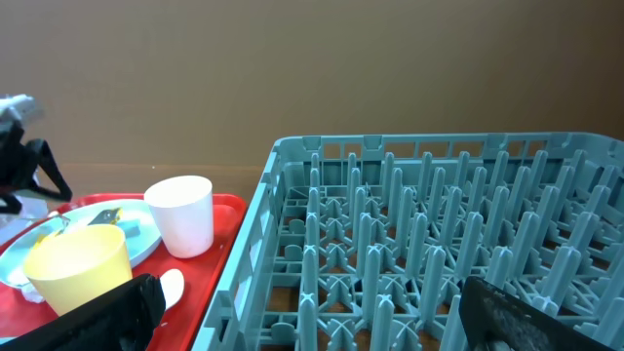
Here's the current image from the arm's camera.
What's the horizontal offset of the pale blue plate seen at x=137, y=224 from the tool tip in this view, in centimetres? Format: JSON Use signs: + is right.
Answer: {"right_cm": -23.0}
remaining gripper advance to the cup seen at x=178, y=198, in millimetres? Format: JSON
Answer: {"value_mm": 254}
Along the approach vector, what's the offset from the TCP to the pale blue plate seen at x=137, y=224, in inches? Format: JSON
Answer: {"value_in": 11.0}
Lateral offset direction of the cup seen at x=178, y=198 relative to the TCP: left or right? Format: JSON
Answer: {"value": "left"}
